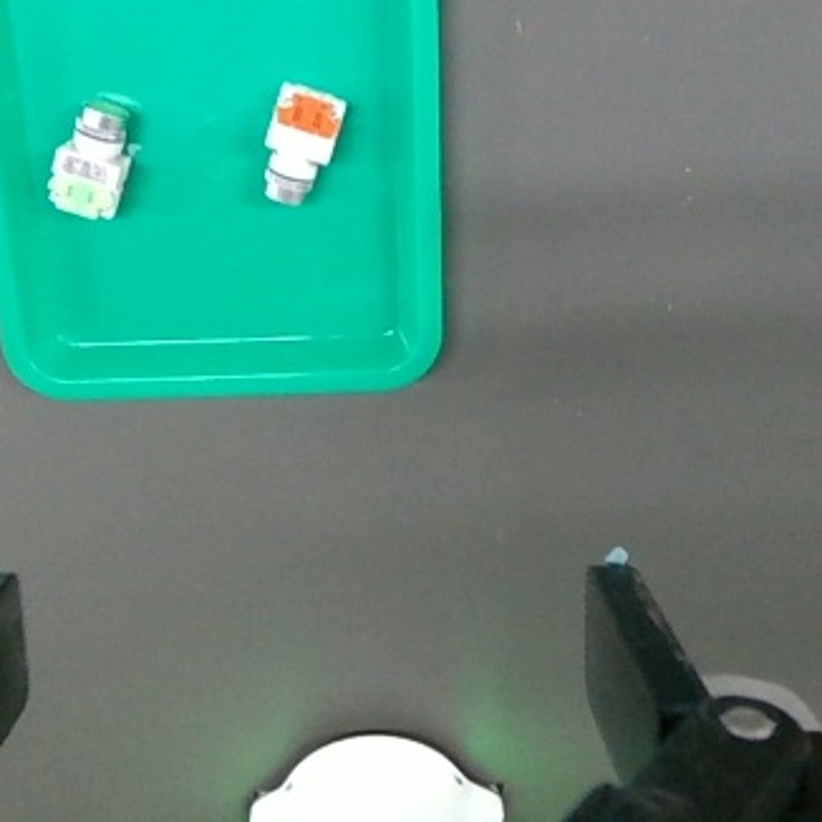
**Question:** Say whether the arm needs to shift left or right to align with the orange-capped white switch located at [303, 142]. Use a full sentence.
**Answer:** To line up with the orange-capped white switch located at [303, 142], the gripper must shift left.

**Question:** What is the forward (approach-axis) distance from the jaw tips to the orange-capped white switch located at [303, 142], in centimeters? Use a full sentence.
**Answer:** Along the gripper's pointing direction, the orange-capped white switch located at [303, 142] lies ahead of the fingertips by 39 cm.

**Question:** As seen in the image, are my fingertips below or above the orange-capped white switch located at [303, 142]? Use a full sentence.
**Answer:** The fingertips appear below the orange-capped white switch located at [303, 142] in the image.

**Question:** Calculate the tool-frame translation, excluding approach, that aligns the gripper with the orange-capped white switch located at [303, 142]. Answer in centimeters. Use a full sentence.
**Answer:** The alignment correction needed for the orange-capped white switch located at [303, 142] in gripper coordinates is 3 cm left and 10 cm up.

